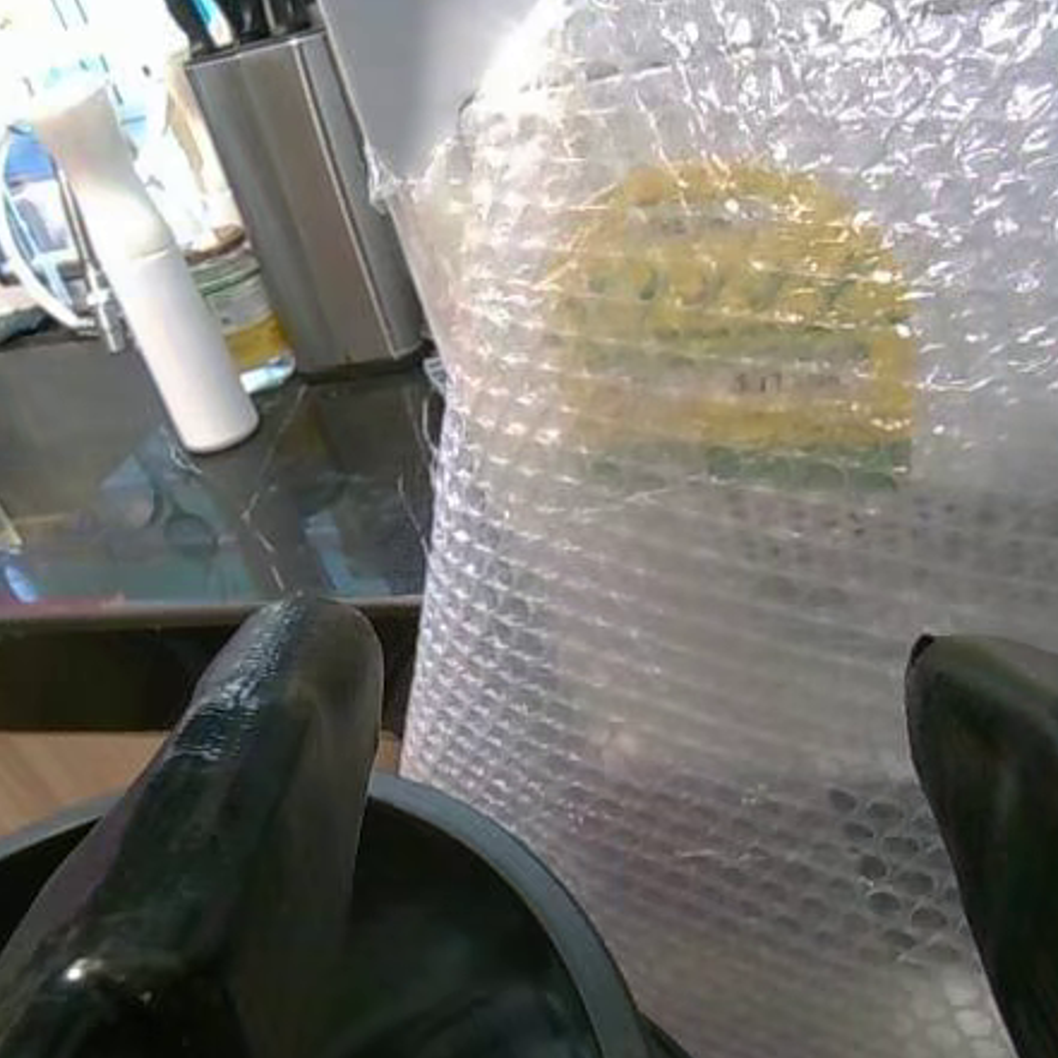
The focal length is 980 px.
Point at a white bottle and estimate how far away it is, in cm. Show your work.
Position in the image: (171, 325)
Opposite edges: (111, 280), (176, 250)
Apparent size = √((176 - 111)² + (280 - 250)²) = 72 px
Physical size ≈ 4.6 cm
Depth = focal length · physical size / apparent size = 980 · 4.6 / 72 = 62.6 cm
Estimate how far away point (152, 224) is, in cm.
62.8
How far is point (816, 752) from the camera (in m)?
0.229
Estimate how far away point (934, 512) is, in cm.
18.7
